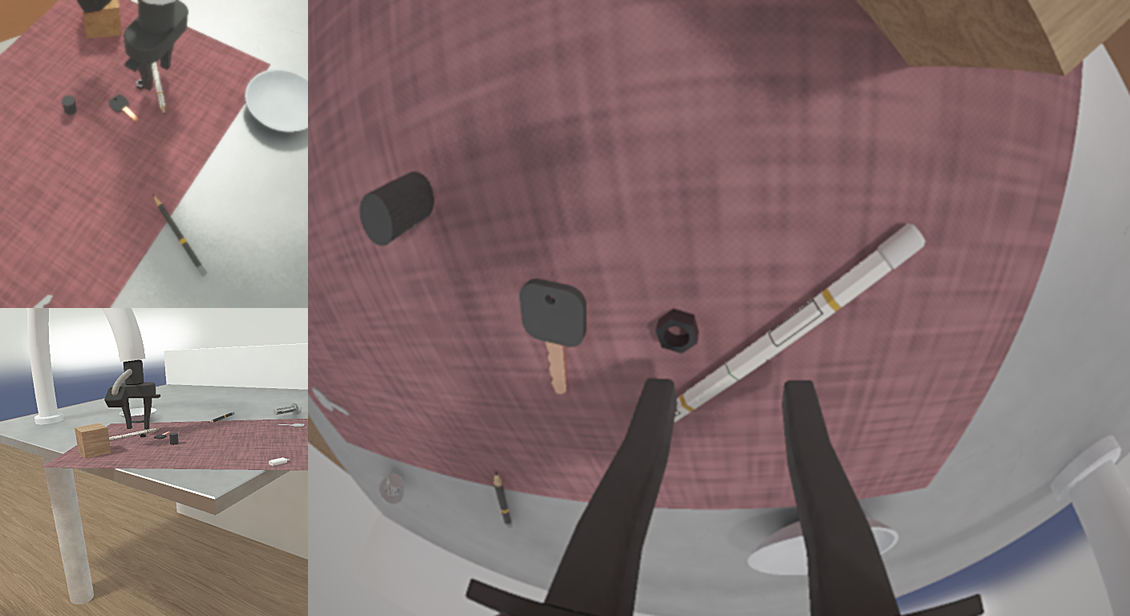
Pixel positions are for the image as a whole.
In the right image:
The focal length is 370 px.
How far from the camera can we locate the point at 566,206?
10.2 centimetres

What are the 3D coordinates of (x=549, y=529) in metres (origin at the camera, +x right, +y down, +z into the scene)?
(-0.152, 0.194, 0.258)

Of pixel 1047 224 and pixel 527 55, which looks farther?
pixel 1047 224

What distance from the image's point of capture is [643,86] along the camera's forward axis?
83 mm

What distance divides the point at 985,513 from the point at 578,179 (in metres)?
0.41

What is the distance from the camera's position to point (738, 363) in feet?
0.42

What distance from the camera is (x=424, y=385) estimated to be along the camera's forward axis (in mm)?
156

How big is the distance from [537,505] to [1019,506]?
0.47 m

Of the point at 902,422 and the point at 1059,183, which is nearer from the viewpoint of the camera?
the point at 1059,183

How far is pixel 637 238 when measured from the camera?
0.355 ft

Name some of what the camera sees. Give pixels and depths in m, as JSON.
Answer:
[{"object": "cap", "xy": [395, 207], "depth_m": 0.080}, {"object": "pencil", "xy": [805, 317], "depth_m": 0.114}, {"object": "key", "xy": [554, 321], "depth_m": 0.122}, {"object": "nut", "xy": [678, 340], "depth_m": 0.126}, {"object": "bolt", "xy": [393, 486], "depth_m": 0.218}]

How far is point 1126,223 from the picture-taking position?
0.290ft

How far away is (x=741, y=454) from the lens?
17.0 cm

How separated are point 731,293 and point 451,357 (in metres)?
0.14

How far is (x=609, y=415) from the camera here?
0.16 metres

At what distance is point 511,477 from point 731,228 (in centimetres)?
22.3

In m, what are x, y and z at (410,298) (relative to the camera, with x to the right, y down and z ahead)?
(-0.138, -0.005, 0.123)

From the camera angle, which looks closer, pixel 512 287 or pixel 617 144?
pixel 617 144
